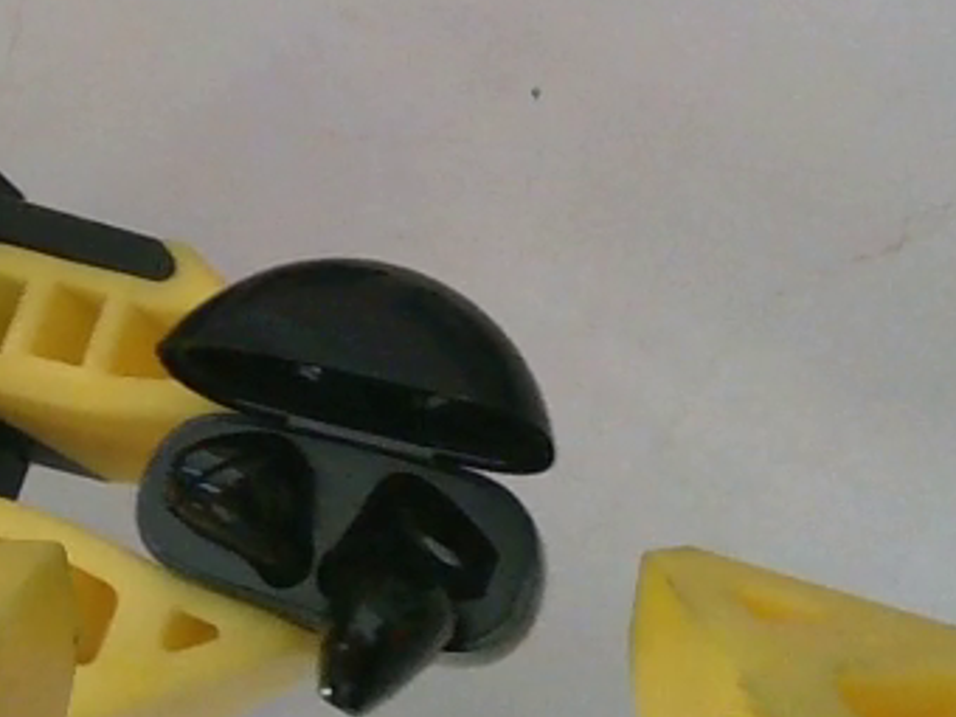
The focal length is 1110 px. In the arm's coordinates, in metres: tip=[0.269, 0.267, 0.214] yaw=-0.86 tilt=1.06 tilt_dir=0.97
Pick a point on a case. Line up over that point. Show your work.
Case: pixel (499, 555)
Spot straight below the gripper: (457, 644)
Error right in the picture ~ 0.004 m
Error up in the picture ~ 0.010 m
Picture right, in the arm's axes = (cos(yaw), sin(yaw)) = (cos(-0.86), sin(-0.86)) = (0.652, -0.758)
Picture up, in the arm's axes = (-sin(yaw), cos(yaw)) = (0.758, 0.652)
Move = error right * picture right + error up * picture up = 0.004 * (0.652, -0.758) + 0.010 * (0.758, 0.652) = (0.010, 0.003) m
New position = tip + move = (0.269, 0.267) + (0.010, 0.003) = (0.279, 0.270) m
Length of the move = sqrt(0.010**2 + 0.003**2) = 0.010 m
Lined up already (within 0.02 m)? 0.010 < 0.02, so yes
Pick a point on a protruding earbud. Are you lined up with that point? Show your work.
Protruding earbud: pixel (386, 625)
Spot straight below the gripper: (457, 644)
Error right in the picture ~ -0.006 m
Error up in the picture ~ 0.001 m
Picture right, in the arm's axes = (cos(yaw), sin(yaw)) = (cos(-0.86), sin(-0.86)) = (0.652, -0.758)
Picture up, in the arm's axes = (-sin(yaw), cos(yaw)) = (0.758, 0.652)
Move = error right * picture right + error up * picture up = -0.006 * (0.652, -0.758) + 0.001 * (0.758, 0.652) = (-0.003, 0.005) m
New position = tip + move = (0.269, 0.267) + (-0.003, 0.005) = (0.266, 0.272) m
Length of the move = sqrt((-0.003)**2 + 0.005**2) = 0.006 m
Lined up (within 0.02 m)? 0.006 < 0.02, so yes
